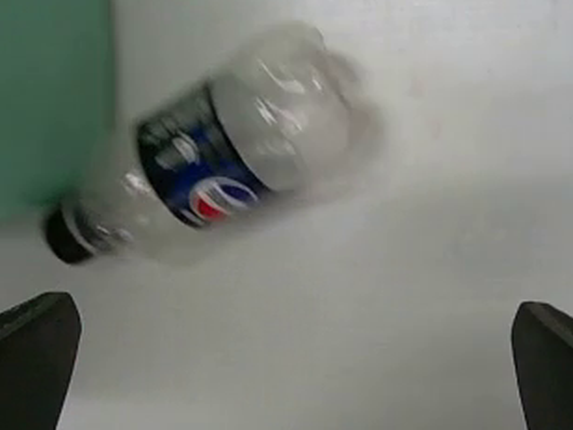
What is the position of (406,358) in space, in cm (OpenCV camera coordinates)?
(5.7, 6.9, 34.4)

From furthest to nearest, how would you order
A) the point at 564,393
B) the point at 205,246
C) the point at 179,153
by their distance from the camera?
the point at 205,246 > the point at 179,153 > the point at 564,393

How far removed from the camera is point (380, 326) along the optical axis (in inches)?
13.66

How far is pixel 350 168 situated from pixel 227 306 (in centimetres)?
9.4

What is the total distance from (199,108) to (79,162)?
0.076 meters

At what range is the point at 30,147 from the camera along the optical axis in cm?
31.2

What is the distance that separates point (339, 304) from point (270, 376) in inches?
2.07

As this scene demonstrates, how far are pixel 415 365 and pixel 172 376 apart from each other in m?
0.128

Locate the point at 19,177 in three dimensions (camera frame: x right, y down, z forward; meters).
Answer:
(-0.111, -0.015, 0.311)

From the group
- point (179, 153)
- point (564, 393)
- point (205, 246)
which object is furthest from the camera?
point (205, 246)

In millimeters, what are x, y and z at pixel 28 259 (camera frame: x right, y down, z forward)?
(-140, 25, 404)

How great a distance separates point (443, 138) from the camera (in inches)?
13.09

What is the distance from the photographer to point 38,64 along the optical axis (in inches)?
12.11

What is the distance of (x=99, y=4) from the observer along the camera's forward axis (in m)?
0.360

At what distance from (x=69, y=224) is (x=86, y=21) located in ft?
0.312

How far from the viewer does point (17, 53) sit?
29.2cm

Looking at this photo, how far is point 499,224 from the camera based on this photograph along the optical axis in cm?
32.7

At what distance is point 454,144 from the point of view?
331 millimetres

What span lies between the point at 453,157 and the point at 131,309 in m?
0.184

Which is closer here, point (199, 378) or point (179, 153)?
point (179, 153)

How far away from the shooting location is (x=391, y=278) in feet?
1.128

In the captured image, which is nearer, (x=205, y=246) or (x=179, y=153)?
(x=179, y=153)

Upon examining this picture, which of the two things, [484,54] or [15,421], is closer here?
[15,421]
